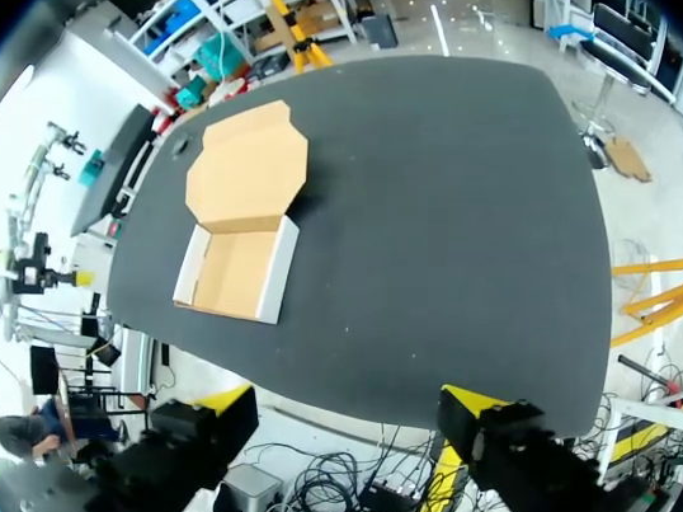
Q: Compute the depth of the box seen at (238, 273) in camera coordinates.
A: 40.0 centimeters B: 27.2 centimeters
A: A
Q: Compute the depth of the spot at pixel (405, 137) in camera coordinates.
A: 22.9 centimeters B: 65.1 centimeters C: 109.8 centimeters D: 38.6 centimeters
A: D
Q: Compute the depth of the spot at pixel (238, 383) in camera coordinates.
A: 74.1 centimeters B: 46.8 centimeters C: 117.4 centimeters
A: C
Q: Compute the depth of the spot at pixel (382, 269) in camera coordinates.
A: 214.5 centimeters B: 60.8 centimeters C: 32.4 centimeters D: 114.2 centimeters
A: C
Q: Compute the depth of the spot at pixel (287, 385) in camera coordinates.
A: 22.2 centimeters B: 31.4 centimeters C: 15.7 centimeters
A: B
